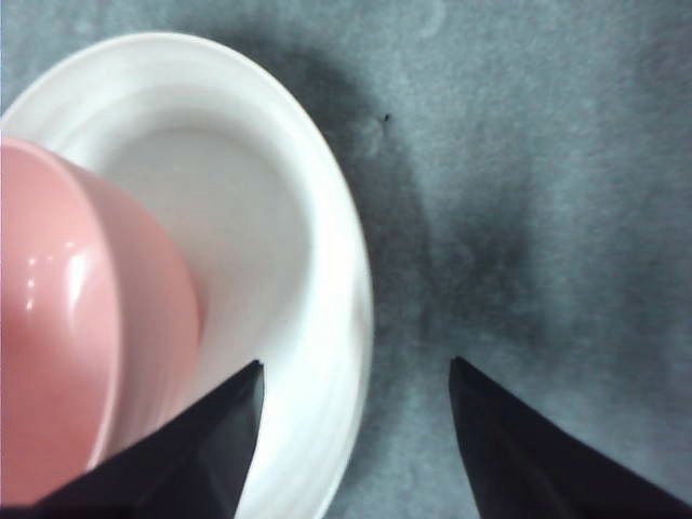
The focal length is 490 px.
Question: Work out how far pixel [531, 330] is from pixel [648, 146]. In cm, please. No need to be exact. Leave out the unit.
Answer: 6

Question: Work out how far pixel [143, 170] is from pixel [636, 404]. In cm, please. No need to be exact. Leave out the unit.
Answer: 19

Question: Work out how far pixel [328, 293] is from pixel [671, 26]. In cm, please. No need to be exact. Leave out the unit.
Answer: 12

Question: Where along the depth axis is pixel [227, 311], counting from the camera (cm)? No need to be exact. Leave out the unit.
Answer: 18

